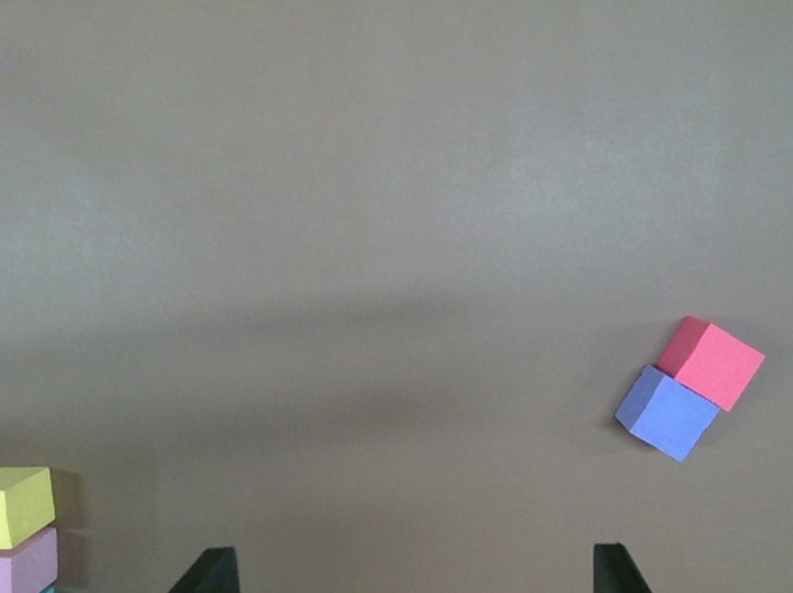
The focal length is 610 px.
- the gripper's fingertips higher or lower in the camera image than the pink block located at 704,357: lower
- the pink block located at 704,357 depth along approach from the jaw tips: 14.6 in
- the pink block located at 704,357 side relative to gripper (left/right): right
